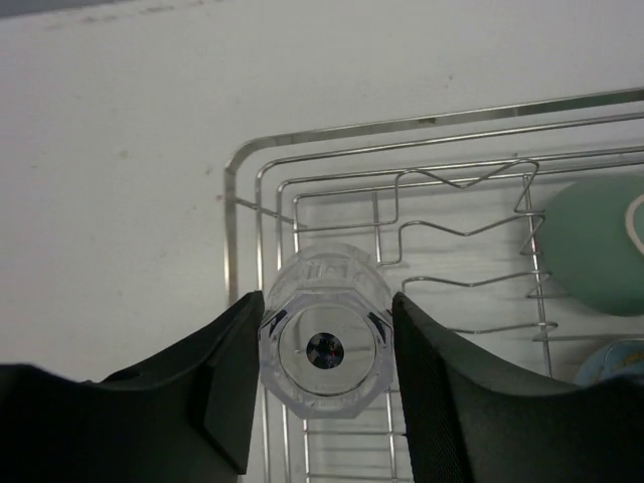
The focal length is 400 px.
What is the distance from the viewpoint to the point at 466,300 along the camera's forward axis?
302 millimetres

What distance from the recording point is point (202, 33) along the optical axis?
0.37 metres

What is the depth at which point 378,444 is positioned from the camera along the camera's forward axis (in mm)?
302

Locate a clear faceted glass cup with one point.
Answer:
[324, 352]

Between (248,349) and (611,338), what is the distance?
0.29 metres

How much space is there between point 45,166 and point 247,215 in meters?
0.22

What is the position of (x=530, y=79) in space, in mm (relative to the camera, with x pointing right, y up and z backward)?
(160, 134, -312)

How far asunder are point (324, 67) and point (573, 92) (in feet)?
0.66

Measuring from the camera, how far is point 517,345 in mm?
292

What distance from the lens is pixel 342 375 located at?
132 mm

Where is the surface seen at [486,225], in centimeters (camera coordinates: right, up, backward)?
(12.1, 1.7, -30.5)

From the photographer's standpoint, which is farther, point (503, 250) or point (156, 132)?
point (156, 132)

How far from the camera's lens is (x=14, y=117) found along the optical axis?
39.4 cm

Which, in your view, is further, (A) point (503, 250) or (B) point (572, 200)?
(A) point (503, 250)

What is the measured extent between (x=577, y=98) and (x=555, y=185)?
10.9 centimetres

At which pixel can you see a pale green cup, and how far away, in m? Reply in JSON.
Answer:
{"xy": [594, 247], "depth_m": 0.226}

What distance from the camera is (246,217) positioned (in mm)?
341

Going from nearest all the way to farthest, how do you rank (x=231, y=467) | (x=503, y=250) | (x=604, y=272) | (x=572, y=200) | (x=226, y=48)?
1. (x=231, y=467)
2. (x=604, y=272)
3. (x=572, y=200)
4. (x=503, y=250)
5. (x=226, y=48)

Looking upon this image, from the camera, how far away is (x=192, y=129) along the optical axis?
359 mm
